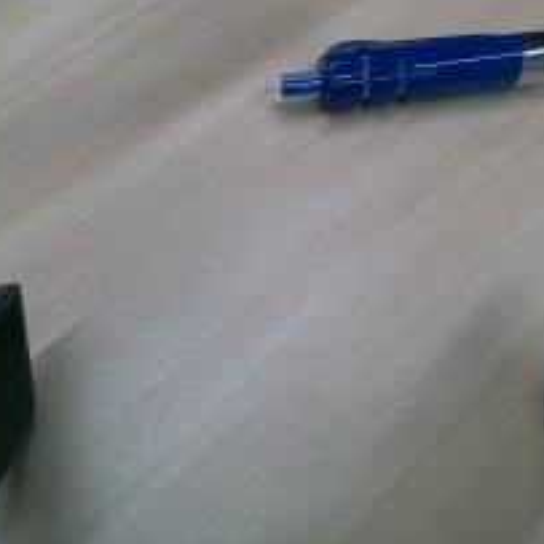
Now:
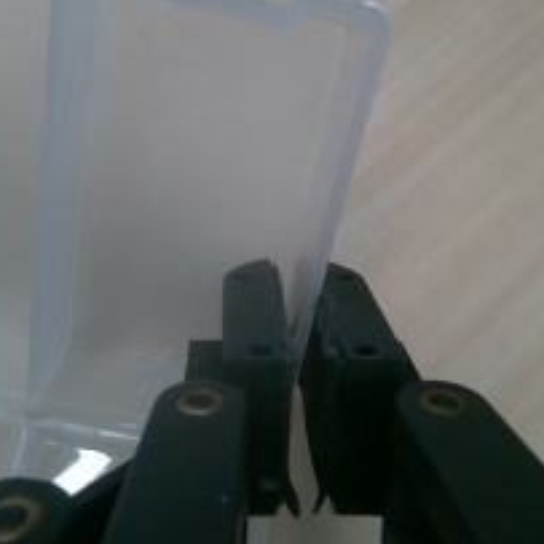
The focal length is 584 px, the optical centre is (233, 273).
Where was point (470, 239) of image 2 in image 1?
[491, 2]
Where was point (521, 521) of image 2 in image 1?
on the gripper
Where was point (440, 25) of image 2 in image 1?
out of view
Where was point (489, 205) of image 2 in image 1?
out of view
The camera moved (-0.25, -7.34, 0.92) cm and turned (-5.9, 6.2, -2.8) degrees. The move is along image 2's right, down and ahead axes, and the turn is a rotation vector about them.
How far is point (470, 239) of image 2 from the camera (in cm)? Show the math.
Same point in image 1: (491, 2)
Lens distortion: small
With the camera's turn undone = (491, 2) rotated by (5.9, -6.2, 2.8) degrees = (444, -49)
Disparity in y = -49 - 239 = -288 px
Pixels from centre = -49 - 273 = -322 px
Depth = (focal length * move down - pixels from centre * move ahead) / disparity = (584 * (-7.34) - (-322) * 0.92) / (-288) = (-4286.56 - (-296.24)) / (-288) = -3990.32 / (-288) = 13.9 cm
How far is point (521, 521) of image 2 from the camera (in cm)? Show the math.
Same point in image 1: it moves with the camera, so can't triangulate
Depth ~ 5.2 cm
